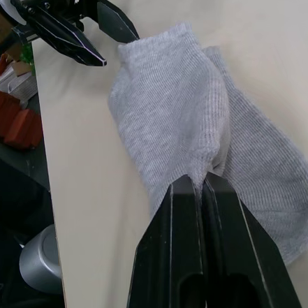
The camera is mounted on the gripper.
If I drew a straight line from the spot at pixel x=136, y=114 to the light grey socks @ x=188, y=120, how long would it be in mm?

49 millimeters.

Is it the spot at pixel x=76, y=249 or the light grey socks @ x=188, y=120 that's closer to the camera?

The light grey socks @ x=188, y=120.

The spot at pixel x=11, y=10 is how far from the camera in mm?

234 millimeters.

